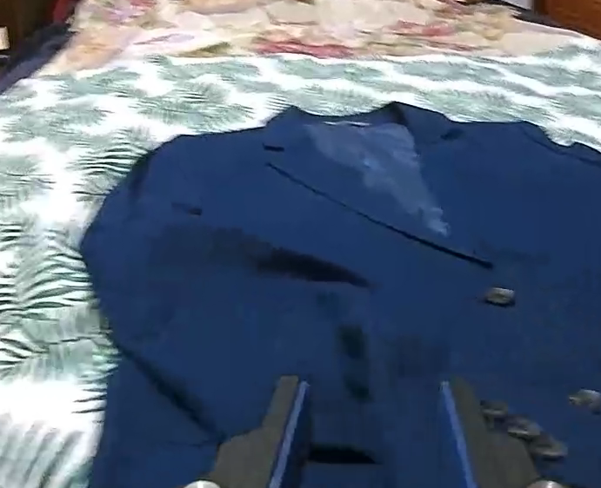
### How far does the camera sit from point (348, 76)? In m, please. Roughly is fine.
Roughly 0.83 m from the viewpoint.

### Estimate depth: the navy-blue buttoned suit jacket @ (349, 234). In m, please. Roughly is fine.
0.38 m from the camera.

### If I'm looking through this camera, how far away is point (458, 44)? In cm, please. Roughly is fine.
Maybe 112 cm.

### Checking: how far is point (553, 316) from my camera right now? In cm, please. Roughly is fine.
It's 30 cm away.

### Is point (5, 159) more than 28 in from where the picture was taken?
no

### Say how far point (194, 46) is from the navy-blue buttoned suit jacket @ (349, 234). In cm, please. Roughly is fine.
The distance is about 84 cm.

